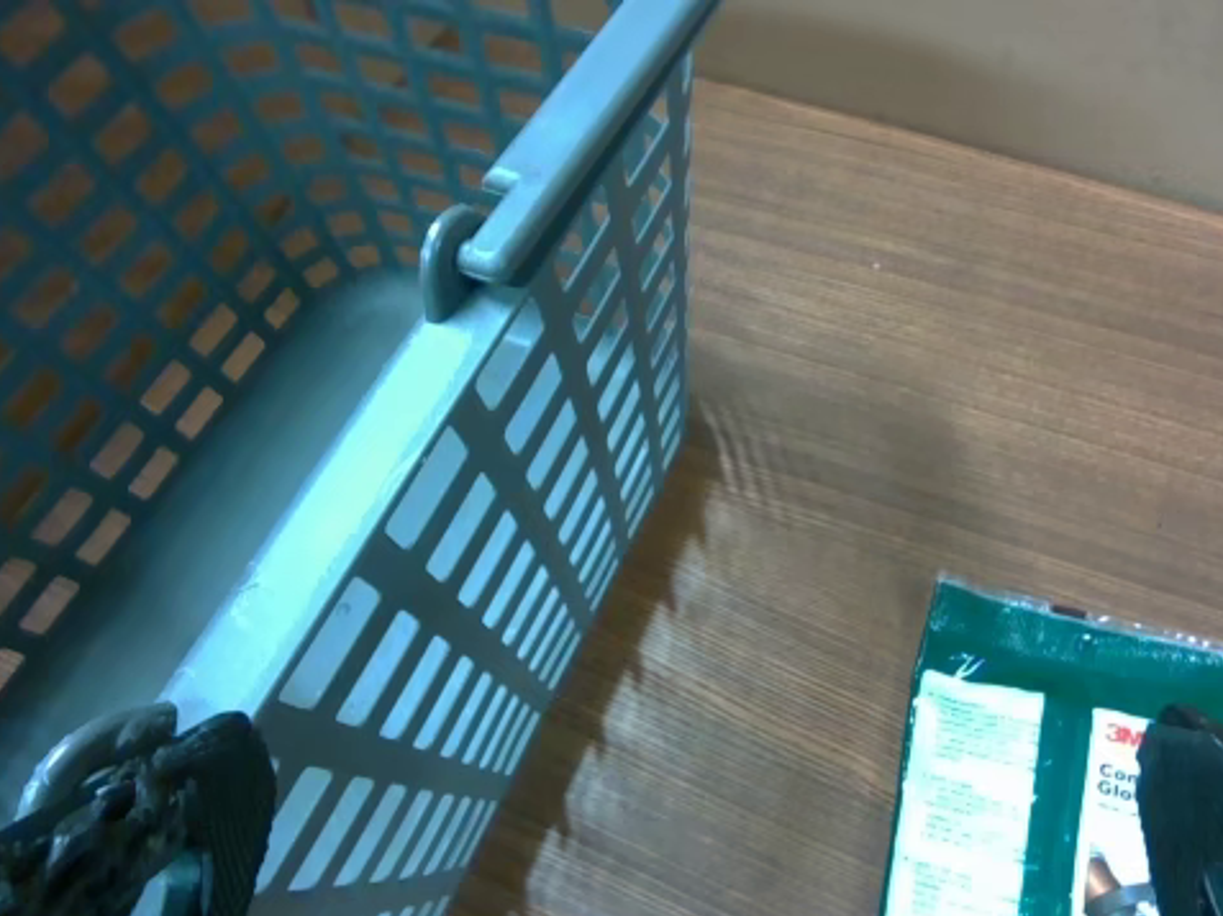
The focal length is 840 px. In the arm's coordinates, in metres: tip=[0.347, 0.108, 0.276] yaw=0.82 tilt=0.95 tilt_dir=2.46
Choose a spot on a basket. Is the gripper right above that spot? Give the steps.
Basket: pixel (285, 422)
Going straight down, the gripper lands at: (770, 866)
Error right in the picture ≈ -0.251 m
Error up in the picture ≈ 0.212 m
Picture right, in the arm's axes = (cos(yaw), sin(yaw)) = (cos(0.82), sin(0.82)) = (0.682, 0.731)
Picture up, in the arm's axes = (-sin(yaw), cos(yaw)) = (-0.731, 0.682)
Move = error right × picture right + error up × picture up = -0.251 × (0.682, 0.731) + 0.212 × (-0.731, 0.682) = (-0.326, -0.039) m
New position = tip + move = (0.347, 0.108) + (-0.326, -0.039) = (0.021, 0.069) m
Distance to move = √((-0.326)² + (-0.039)²) = 0.328 m
Lined up (within 0.02 m)? 0.328 ≥ 0.02, so no
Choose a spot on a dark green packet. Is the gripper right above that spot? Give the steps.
Dark green packet: pixel (1044, 683)
Going straight down, the gripper lands at: (770, 866)
Error right in the picture ≈ 0.124 m
Error up in the picture ≈ 0.073 m
Picture right, in the arm's axes = (cos(yaw), sin(yaw)) = (cos(0.82), sin(0.82)) = (0.682, 0.731)
Picture up, in the arm's axes = (-sin(yaw), cos(yaw)) = (-0.731, 0.682)
Move = error right × picture right + error up × picture up = 0.124 × (0.682, 0.731) + 0.073 × (-0.731, 0.682) = (0.031, 0.140) m
New position = tip + move = (0.347, 0.108) + (0.031, 0.140) = (0.378, 0.248) m
Distance to move = √(0.031² + 0.140²) = 0.143 m
Lined up (within 0.02 m)? 0.143 ≥ 0.02, so no
